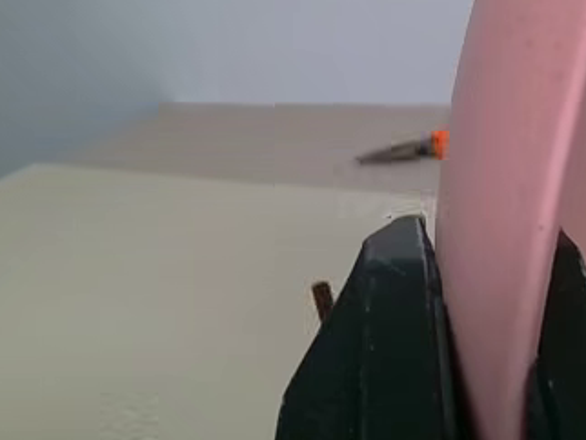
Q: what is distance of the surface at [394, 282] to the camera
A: 0.071m
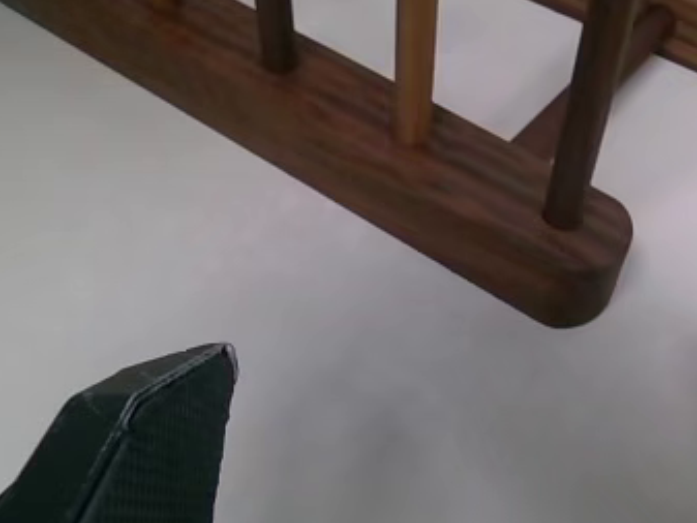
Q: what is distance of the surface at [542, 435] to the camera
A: 0.145m
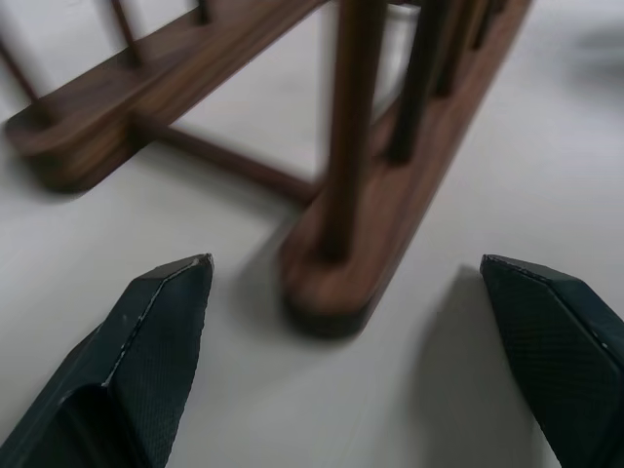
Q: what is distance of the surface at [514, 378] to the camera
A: 0.087m
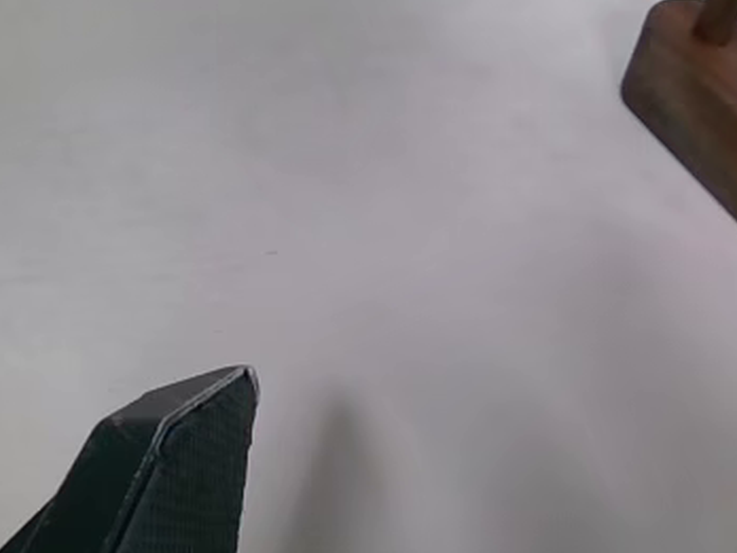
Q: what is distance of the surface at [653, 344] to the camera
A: 0.142m
